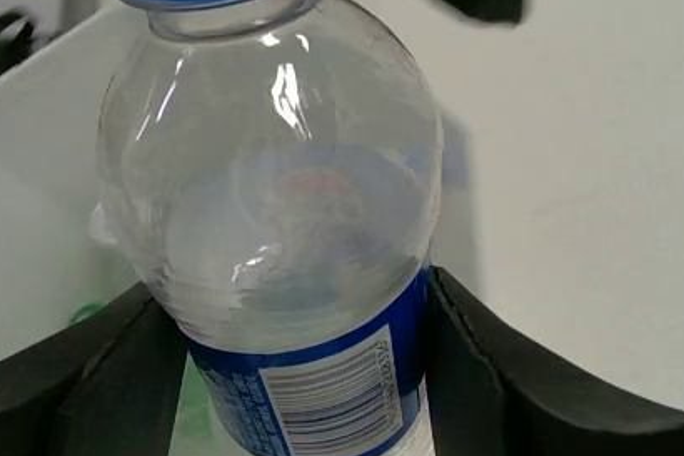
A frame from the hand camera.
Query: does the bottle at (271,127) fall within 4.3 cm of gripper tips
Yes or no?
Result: no
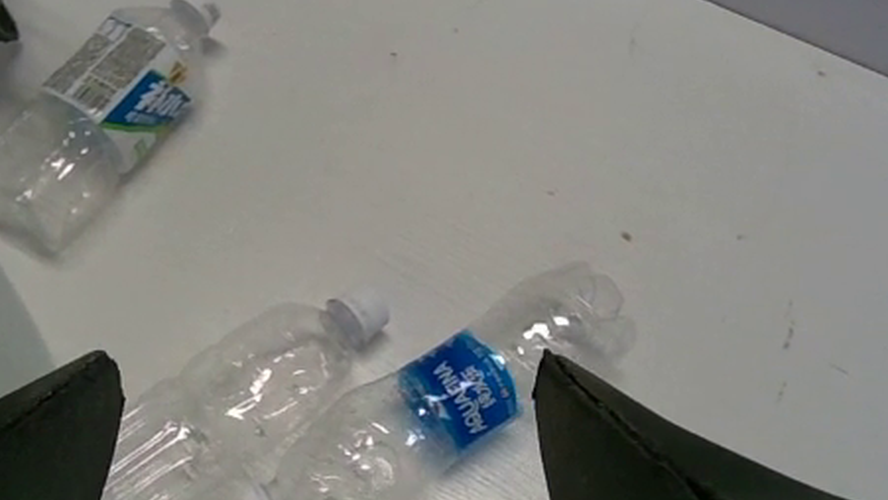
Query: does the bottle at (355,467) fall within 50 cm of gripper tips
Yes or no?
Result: yes
